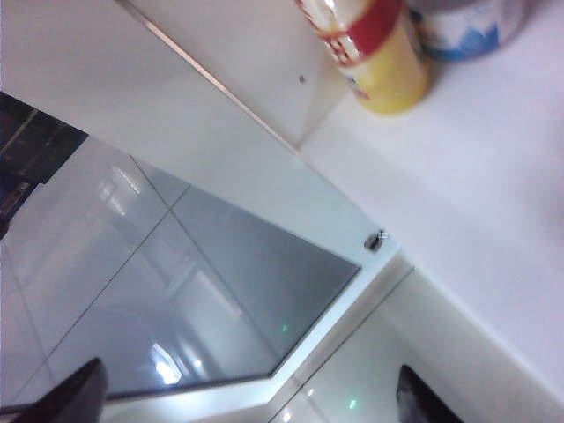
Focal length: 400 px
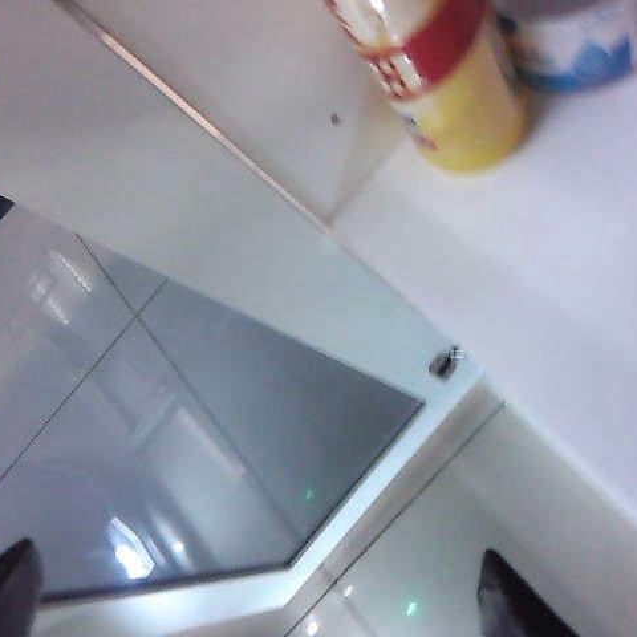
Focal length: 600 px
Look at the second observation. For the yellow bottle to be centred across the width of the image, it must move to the left.
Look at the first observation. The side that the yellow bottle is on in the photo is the right.
